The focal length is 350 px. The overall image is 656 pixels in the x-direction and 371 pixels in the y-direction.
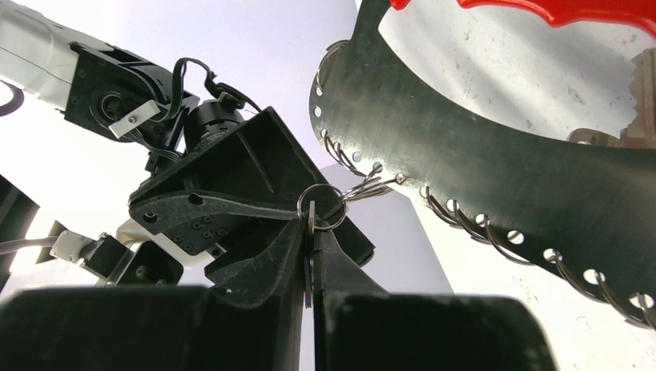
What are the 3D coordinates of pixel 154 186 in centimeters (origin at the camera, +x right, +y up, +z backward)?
(-9.8, -0.1, -19.3)

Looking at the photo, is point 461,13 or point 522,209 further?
point 461,13

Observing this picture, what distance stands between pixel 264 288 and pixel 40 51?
287 mm

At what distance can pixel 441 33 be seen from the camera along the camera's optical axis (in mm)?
275

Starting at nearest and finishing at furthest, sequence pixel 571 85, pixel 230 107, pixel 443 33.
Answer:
pixel 571 85
pixel 443 33
pixel 230 107

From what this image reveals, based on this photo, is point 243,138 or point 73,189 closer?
point 243,138

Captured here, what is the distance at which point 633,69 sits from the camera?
119 millimetres

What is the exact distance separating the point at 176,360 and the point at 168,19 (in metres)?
0.719

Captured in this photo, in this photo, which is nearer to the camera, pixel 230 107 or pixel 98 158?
pixel 230 107

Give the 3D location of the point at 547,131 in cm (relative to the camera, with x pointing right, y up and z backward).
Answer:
(11.4, 2.8, -17.9)

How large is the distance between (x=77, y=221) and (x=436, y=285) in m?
0.955

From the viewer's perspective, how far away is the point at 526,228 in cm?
11.3

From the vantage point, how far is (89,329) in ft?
0.099

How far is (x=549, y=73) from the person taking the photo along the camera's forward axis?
0.163m

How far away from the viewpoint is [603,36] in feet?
0.414

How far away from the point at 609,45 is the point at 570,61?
0.021 meters

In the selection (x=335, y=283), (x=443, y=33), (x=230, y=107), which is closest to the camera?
(x=335, y=283)

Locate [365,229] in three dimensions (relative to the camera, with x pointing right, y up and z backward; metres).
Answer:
(0.087, -0.101, -0.802)

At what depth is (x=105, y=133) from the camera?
26.4cm

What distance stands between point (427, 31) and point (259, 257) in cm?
27.9

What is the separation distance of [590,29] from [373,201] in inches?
28.37

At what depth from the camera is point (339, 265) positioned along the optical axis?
9.3 cm

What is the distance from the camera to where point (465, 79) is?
0.849ft
